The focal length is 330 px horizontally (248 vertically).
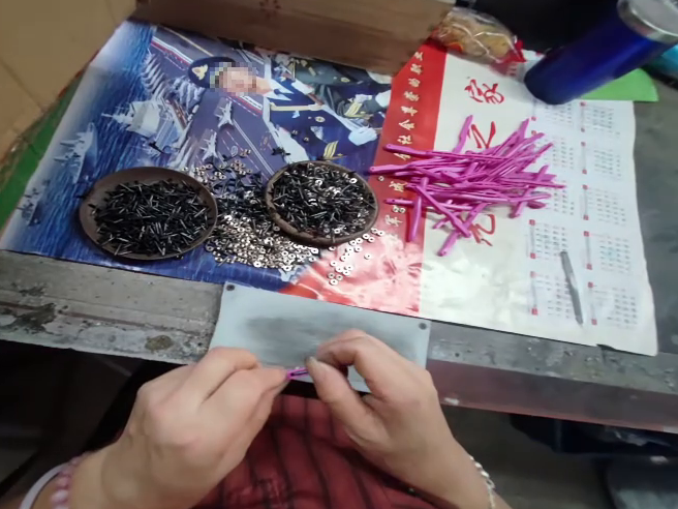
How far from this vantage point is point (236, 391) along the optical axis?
154mm

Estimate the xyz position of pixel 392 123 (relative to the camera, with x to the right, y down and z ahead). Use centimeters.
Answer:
(5.5, -20.0, 41.5)

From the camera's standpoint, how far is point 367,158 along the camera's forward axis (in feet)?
1.26

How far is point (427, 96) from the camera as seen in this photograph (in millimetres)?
447

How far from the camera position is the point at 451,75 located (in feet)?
1.54

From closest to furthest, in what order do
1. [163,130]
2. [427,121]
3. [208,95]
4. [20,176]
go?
1. [20,176]
2. [163,130]
3. [208,95]
4. [427,121]

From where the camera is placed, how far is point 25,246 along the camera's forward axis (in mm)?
220

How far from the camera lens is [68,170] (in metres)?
0.25

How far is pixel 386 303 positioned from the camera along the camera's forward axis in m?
0.34

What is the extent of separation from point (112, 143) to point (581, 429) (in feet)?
4.46

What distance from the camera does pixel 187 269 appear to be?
271mm

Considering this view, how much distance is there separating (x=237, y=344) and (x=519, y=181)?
0.38m

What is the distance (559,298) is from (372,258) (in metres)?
0.22

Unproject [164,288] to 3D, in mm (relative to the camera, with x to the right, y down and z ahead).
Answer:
(-155, 40, 261)

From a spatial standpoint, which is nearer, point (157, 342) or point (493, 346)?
point (157, 342)

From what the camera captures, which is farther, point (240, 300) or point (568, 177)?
point (568, 177)

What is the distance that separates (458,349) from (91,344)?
0.34 m

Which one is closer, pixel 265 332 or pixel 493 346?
pixel 265 332

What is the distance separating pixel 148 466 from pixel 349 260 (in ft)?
0.85

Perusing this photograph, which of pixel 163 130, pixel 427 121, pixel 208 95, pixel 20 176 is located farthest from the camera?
pixel 427 121

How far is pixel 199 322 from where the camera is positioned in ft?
0.86

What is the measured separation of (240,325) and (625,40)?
583 mm

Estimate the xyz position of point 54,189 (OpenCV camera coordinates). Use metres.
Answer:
(-0.256, -0.080, 0.243)
